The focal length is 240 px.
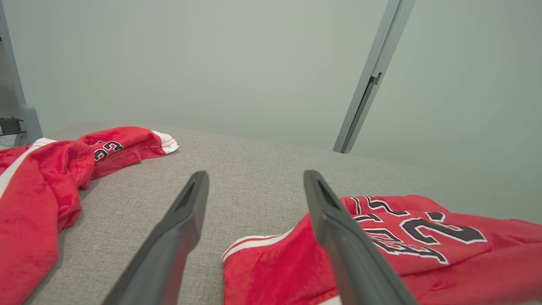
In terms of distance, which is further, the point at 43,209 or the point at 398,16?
the point at 398,16

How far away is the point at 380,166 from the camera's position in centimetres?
46.3

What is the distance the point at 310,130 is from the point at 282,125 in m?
0.090

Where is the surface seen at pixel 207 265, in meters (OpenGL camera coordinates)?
(-0.055, -0.099, -0.202)

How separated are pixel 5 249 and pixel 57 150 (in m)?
0.109

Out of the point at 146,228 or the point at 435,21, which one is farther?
the point at 435,21

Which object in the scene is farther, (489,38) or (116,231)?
(489,38)

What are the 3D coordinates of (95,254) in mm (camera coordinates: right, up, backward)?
(-150, -87, -191)

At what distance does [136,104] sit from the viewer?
68.5 centimetres

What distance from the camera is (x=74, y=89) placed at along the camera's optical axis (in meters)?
0.652

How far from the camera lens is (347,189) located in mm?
349

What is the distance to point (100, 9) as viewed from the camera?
567 mm

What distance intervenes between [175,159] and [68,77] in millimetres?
569

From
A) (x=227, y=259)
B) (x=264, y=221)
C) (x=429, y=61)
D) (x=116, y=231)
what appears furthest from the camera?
(x=429, y=61)

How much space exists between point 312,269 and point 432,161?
845mm

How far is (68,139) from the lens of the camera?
1.164ft

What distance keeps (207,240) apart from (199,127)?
55.4cm

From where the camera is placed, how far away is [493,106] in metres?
0.747

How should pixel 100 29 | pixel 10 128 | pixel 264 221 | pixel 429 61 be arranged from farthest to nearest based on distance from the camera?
1. pixel 10 128
2. pixel 429 61
3. pixel 100 29
4. pixel 264 221

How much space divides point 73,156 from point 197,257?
172mm

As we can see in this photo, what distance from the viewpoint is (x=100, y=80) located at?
0.646 m

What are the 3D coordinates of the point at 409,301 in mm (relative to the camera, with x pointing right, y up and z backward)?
(33, -35, -55)

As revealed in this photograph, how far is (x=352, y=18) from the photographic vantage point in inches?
24.38
